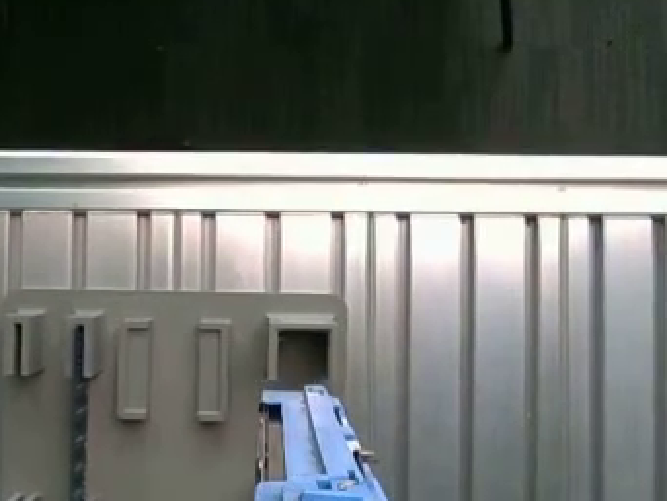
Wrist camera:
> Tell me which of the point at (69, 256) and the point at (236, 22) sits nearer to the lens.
The point at (69, 256)
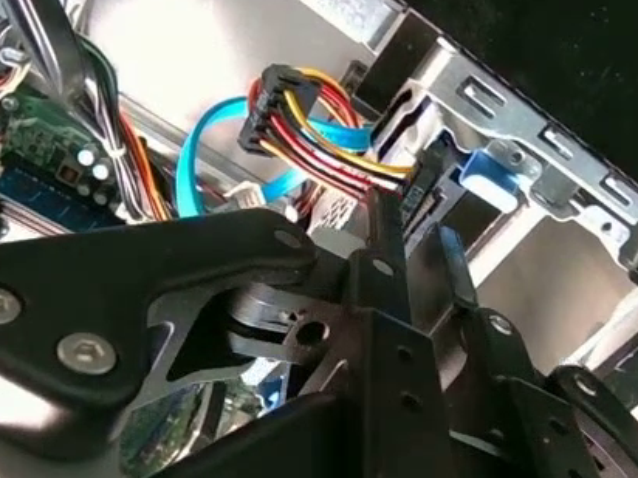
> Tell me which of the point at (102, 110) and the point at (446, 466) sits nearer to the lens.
The point at (446, 466)
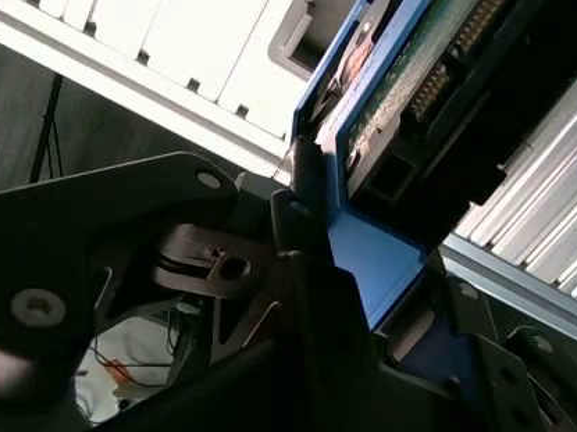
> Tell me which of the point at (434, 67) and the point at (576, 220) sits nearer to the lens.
The point at (434, 67)
